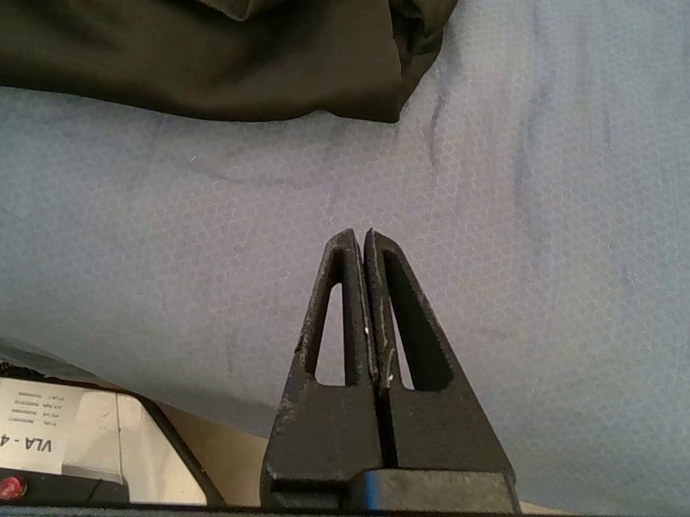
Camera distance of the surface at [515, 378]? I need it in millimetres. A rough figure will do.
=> 302 millimeters
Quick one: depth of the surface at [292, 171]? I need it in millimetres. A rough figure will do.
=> 317 millimeters
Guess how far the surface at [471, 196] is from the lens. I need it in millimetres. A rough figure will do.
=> 322 millimeters
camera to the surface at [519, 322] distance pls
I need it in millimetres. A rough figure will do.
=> 303 millimeters
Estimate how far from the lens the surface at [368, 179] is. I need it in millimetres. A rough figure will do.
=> 319 millimeters
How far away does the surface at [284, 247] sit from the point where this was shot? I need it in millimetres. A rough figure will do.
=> 305 millimeters
